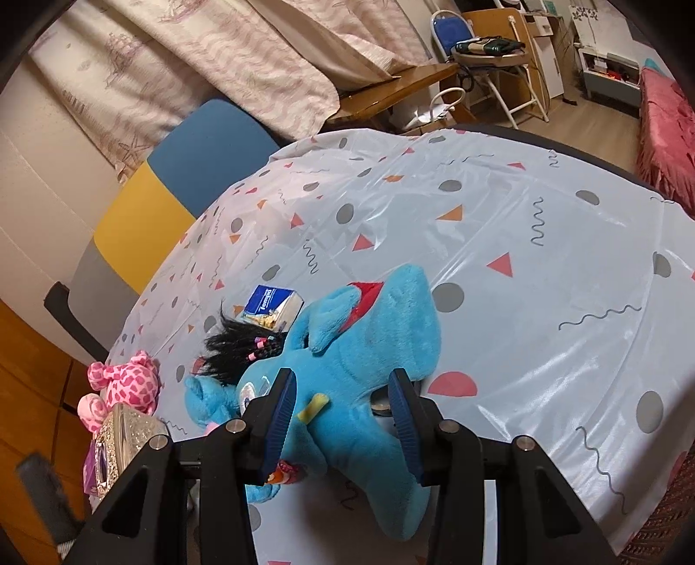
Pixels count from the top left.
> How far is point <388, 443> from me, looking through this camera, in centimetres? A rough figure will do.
14
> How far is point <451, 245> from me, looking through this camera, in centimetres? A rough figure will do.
25
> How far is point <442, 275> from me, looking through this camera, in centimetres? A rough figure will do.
23
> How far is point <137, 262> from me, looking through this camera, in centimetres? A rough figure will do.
75
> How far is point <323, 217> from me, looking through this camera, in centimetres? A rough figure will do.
36
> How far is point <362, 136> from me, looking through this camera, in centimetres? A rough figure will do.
50
